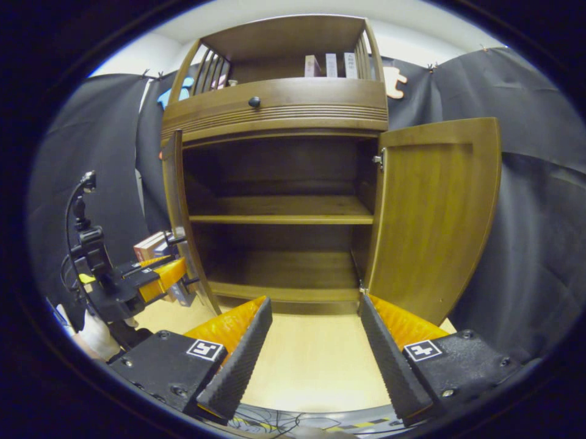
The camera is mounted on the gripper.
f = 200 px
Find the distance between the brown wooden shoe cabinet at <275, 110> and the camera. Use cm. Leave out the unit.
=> 35.6
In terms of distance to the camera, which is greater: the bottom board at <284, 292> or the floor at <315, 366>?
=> bottom board
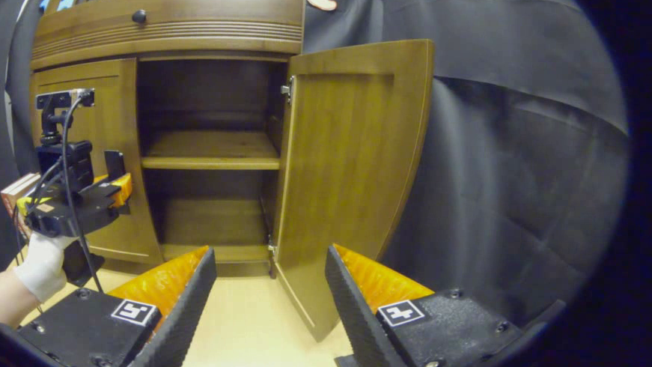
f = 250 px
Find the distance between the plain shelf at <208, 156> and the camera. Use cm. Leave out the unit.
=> 42.5
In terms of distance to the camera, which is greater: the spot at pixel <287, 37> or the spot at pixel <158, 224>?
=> spot at pixel <158, 224>
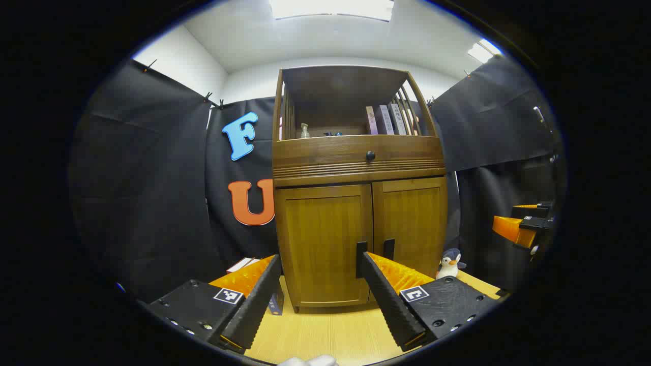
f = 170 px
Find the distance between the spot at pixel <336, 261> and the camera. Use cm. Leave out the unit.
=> 42.9
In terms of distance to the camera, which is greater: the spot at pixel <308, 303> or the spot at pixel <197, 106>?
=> spot at pixel <197, 106>
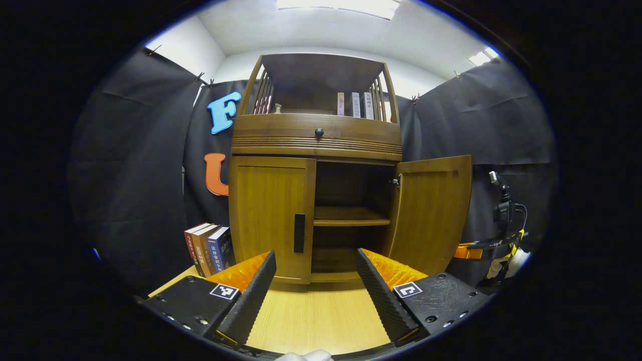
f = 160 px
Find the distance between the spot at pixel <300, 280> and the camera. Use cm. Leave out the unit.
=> 48.2
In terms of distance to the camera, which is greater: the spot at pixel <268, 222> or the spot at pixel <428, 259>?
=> spot at pixel <268, 222>
